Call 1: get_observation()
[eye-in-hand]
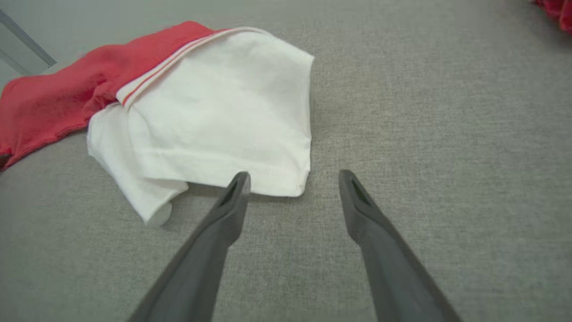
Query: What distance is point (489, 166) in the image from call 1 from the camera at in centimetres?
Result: 11.7 cm
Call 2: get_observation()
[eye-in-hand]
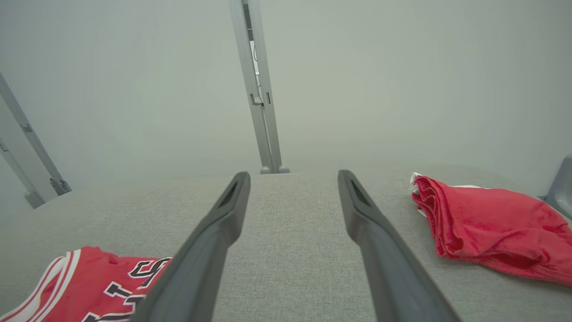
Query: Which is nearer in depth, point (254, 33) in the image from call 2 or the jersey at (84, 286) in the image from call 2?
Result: the jersey at (84, 286) in the image from call 2
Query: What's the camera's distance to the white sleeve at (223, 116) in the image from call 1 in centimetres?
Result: 13.2 cm
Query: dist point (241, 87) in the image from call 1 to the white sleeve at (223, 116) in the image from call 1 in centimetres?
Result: 2.3 cm
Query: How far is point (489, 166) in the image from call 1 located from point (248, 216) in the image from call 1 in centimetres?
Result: 13.9 cm
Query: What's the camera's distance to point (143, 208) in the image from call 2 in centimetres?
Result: 41.7 cm
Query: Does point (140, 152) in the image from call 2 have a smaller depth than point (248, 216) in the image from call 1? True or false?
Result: false
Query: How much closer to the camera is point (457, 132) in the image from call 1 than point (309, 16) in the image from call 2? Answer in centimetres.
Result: 45.4 cm
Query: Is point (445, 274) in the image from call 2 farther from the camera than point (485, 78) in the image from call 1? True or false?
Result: true
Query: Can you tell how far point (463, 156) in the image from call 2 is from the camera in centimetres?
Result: 69.2 cm
